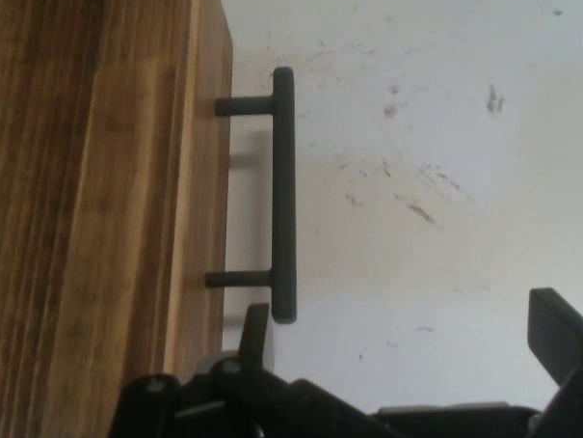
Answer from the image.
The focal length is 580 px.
- Distance of the black bar handle near <282, 192> relative to pixel <198, 114>? If something is missing from the image, reply NOT_FOUND.
- 7.8 cm.
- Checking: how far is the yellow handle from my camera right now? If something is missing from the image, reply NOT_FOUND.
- NOT_FOUND
- So how far away from us is pixel <386, 22> in this picture?
- 50.5 cm.
